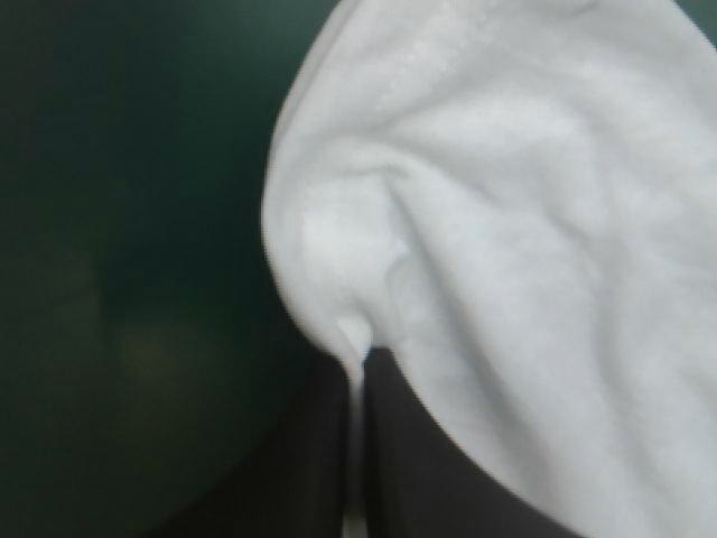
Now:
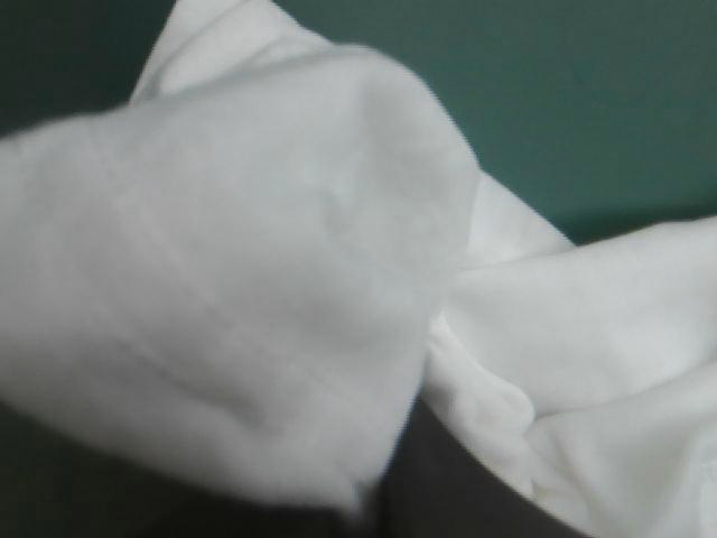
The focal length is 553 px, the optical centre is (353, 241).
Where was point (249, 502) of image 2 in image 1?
on the gripper
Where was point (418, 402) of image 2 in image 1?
on the gripper
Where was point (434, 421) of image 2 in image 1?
on the gripper
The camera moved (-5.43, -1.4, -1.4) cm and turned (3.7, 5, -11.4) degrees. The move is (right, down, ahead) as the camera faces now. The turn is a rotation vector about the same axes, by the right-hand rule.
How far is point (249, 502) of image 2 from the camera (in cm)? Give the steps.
In image 1: it moves with the camera, so can't triangulate
Depth by eye: about 6.6 cm
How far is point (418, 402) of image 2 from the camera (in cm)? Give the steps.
In image 1: it moves with the camera, so can't triangulate
Depth by eye: about 9.1 cm
